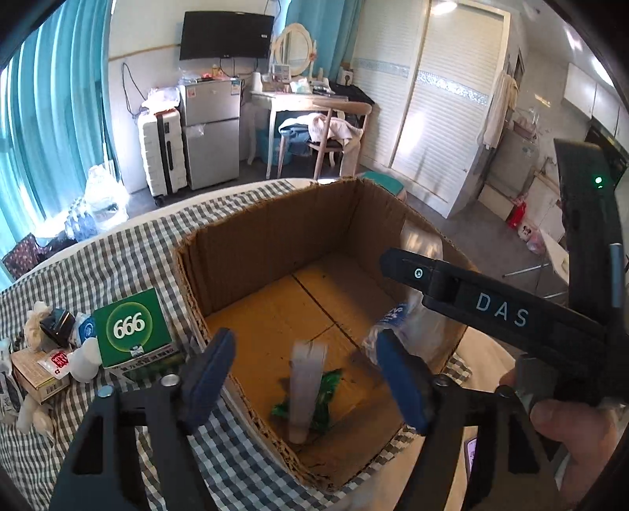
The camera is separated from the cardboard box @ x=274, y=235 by 29.3 cm.
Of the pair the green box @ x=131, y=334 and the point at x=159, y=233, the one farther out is the point at x=159, y=233.
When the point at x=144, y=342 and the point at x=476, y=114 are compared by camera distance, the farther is the point at x=476, y=114.
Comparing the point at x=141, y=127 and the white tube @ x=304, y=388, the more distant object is the point at x=141, y=127.
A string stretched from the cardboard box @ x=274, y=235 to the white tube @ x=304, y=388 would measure 18.1 cm.
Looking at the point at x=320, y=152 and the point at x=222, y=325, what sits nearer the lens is the point at x=222, y=325.
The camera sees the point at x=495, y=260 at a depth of 157.3 cm.
